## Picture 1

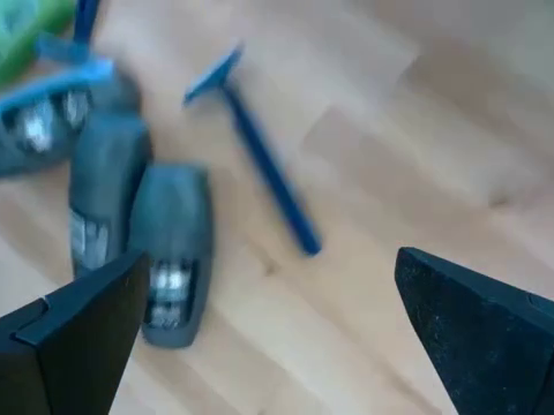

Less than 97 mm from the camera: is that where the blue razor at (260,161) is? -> no
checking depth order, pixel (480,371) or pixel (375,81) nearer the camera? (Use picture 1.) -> pixel (480,371)
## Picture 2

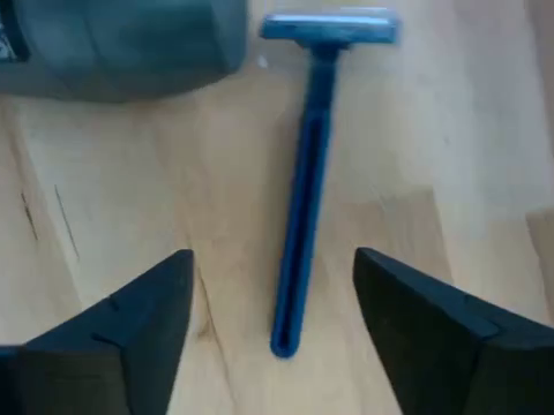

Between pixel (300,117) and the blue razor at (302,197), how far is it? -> roughly 27 mm
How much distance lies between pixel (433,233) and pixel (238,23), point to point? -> roughly 96 mm
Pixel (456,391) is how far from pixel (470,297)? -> roughly 19 mm
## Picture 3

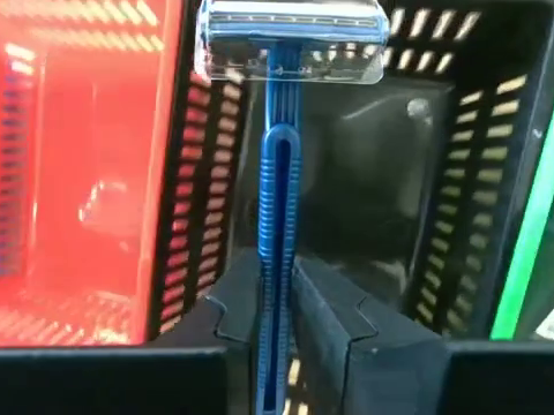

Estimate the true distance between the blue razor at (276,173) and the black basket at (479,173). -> roughly 72 mm
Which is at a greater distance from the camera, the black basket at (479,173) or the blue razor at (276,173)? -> the black basket
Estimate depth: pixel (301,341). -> roughly 90 mm
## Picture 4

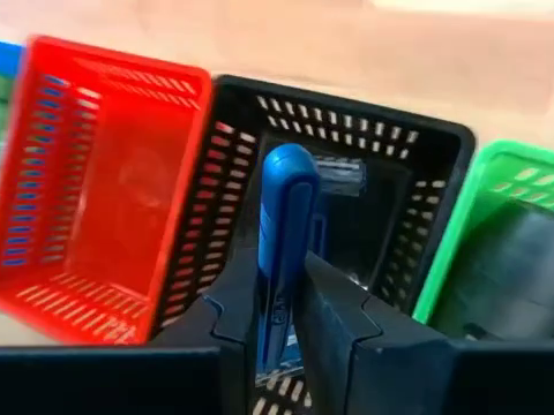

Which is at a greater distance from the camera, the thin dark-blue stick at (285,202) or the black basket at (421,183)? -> the black basket
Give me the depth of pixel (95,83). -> roughly 223 mm
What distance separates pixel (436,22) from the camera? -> roughly 196 mm
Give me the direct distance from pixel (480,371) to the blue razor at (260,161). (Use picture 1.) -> roughly 147 mm
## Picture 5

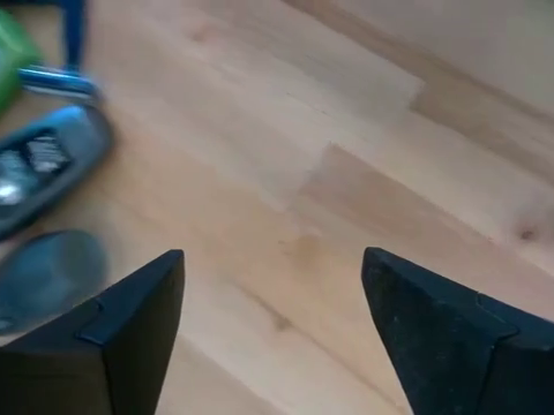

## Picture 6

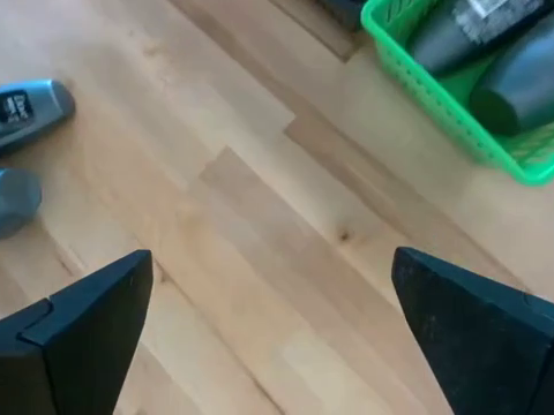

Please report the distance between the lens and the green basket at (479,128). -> roughly 170 mm
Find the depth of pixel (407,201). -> roughly 229 mm
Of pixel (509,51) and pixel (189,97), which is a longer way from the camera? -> pixel (189,97)
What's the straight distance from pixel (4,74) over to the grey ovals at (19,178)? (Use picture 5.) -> roughly 60 mm
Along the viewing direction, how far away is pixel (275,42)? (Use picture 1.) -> roughly 201 mm
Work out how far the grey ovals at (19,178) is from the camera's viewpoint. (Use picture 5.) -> roughly 178 mm
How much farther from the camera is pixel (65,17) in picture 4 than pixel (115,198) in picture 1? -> 60 mm
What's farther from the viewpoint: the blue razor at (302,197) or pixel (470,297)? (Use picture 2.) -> the blue razor at (302,197)
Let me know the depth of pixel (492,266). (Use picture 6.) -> roughly 222 mm
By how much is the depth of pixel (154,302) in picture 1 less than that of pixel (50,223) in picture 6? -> 61 mm
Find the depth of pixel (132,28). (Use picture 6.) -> roughly 256 mm
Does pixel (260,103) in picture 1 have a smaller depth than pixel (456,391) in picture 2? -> no
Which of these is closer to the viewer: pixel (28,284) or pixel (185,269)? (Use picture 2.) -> pixel (185,269)
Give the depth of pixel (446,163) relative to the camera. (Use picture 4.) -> roughly 155 mm
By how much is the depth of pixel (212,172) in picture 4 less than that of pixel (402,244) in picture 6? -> 45 mm
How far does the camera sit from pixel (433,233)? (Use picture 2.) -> roughly 138 mm
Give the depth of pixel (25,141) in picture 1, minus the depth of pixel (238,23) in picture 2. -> 100 mm
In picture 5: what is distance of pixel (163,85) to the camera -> roughly 195 mm
